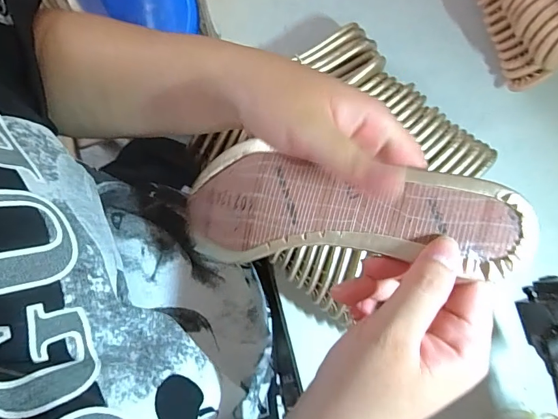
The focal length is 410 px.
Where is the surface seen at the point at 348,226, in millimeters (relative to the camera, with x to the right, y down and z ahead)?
(39, 9, 228)

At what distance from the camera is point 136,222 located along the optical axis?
0.313m

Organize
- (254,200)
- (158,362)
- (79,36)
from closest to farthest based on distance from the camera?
1. (158,362)
2. (254,200)
3. (79,36)

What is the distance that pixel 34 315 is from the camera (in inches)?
7.60

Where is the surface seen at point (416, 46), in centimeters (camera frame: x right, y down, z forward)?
(16.4, -19.4, 48.4)

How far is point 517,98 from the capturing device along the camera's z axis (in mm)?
455

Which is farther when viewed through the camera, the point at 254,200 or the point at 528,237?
the point at 254,200

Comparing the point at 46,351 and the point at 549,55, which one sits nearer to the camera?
the point at 46,351

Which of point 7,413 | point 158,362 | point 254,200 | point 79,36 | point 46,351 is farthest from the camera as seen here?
point 79,36

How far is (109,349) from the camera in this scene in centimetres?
22.0

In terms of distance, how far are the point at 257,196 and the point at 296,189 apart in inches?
1.00

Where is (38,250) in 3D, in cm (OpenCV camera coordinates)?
(-11.0, 1.9, 19.5)

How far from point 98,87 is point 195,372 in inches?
8.08

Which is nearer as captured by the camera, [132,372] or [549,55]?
[132,372]

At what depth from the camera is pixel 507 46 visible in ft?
1.399

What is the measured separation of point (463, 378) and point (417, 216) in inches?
3.28

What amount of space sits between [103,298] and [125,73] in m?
0.160

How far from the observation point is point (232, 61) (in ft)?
0.803

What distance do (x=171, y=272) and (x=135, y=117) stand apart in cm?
11.7

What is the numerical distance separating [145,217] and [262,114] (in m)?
0.142

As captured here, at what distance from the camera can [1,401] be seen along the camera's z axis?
0.584 ft

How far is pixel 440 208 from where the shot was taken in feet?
0.708

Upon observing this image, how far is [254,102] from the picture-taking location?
0.765 ft
